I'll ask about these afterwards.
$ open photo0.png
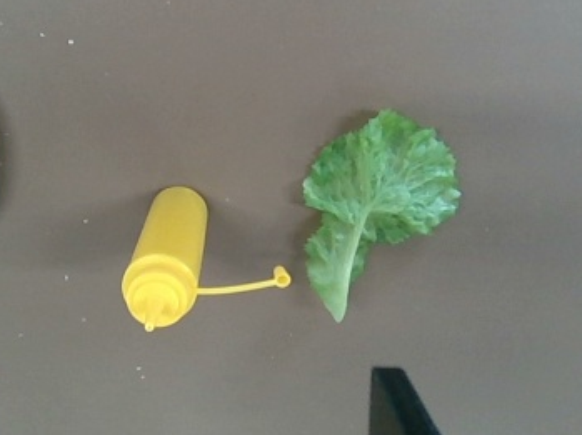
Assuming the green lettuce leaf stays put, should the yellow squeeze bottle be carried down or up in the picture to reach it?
up
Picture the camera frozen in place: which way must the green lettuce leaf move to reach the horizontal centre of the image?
left
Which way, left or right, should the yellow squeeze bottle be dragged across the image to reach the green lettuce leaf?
right
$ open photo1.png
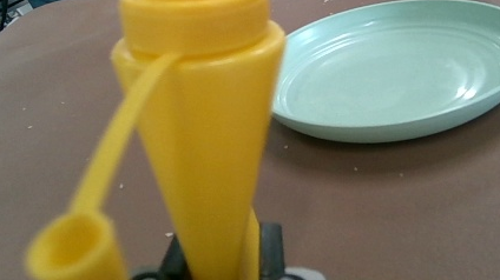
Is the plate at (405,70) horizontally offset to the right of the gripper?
yep
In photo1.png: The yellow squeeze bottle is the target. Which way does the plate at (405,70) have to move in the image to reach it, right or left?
left
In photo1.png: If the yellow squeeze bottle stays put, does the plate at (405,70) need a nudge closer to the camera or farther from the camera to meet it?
closer
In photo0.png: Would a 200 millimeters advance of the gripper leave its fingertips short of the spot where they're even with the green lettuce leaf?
yep
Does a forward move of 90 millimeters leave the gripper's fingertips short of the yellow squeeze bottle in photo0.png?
yep
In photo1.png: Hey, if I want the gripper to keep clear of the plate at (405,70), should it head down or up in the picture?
down
